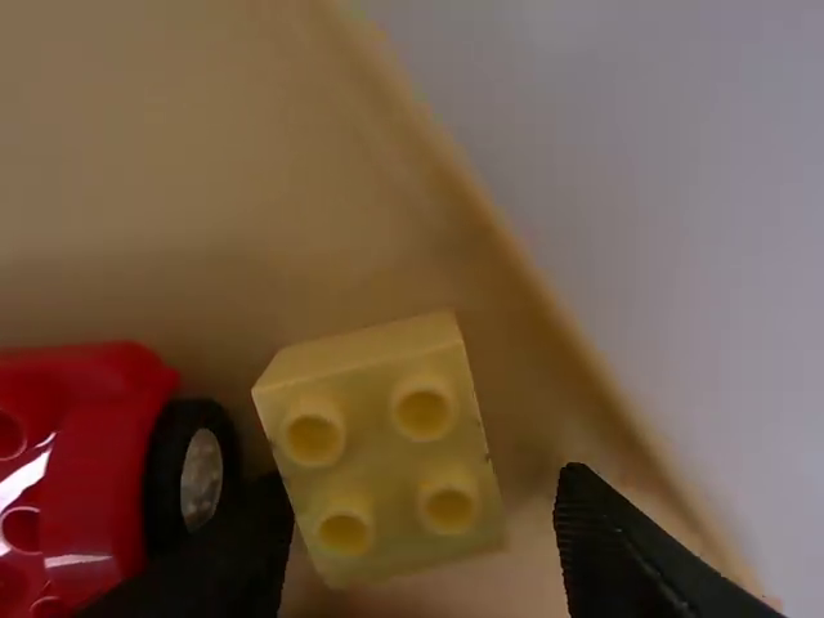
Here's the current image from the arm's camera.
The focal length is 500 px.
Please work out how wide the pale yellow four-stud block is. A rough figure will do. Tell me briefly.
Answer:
Somewhere near 31 mm.
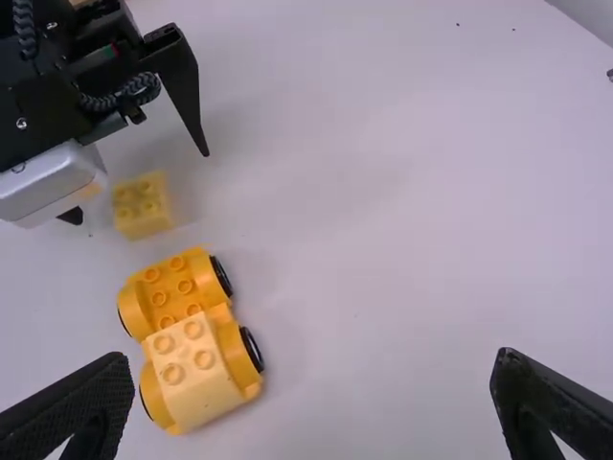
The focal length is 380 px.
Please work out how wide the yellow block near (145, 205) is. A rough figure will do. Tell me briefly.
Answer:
Somewhere near 36 mm.
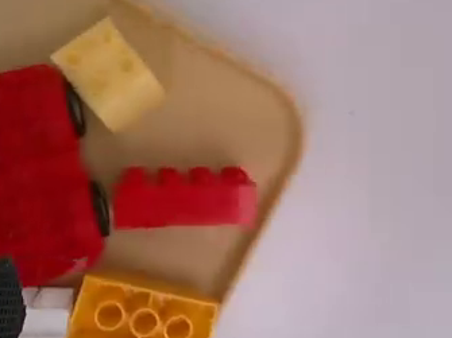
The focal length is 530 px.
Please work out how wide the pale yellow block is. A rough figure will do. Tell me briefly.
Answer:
Somewhere near 33 mm.
